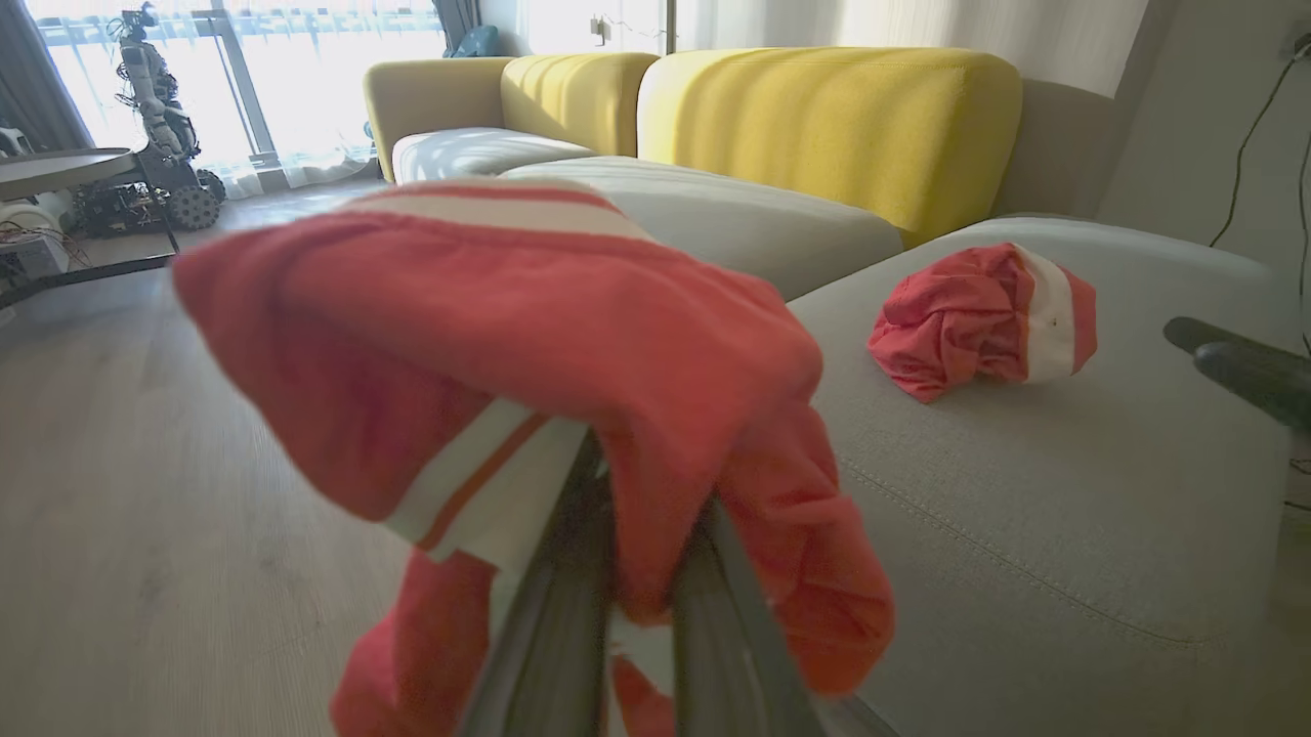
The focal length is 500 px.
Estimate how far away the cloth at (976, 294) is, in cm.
46.5
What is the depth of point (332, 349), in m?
0.076
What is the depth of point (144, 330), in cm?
140.1
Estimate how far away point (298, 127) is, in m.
2.877
